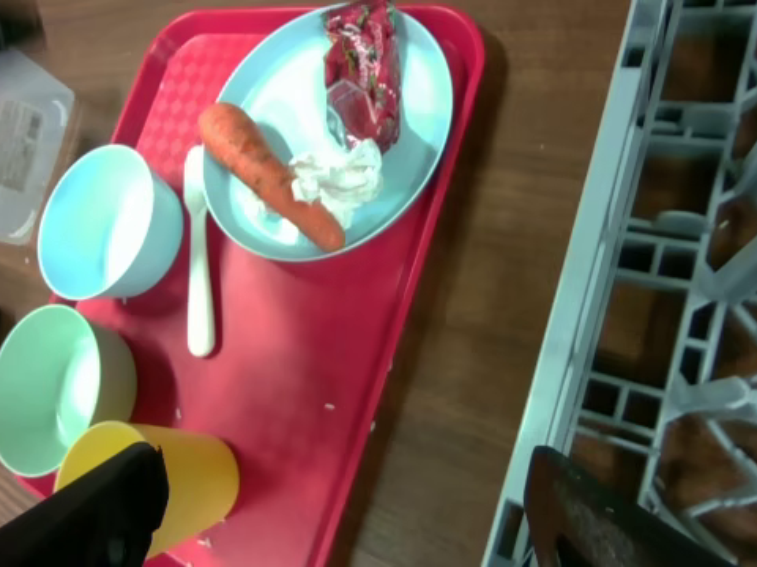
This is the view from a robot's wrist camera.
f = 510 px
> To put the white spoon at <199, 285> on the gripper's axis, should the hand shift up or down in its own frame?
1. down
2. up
1.
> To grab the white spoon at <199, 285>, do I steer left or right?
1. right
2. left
2.
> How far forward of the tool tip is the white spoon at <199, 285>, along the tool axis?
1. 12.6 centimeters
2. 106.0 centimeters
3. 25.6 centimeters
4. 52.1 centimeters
3.
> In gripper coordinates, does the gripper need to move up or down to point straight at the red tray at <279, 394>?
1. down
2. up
1.
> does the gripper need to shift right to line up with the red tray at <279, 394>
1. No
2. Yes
1.
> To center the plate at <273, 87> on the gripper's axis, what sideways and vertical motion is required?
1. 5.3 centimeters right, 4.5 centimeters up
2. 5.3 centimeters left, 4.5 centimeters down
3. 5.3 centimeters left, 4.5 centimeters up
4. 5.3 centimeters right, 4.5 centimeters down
3.
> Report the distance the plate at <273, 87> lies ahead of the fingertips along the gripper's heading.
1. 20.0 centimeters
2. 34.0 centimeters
2.
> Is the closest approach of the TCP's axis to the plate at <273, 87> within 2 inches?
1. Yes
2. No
2.
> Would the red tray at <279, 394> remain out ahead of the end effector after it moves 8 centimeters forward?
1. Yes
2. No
1.
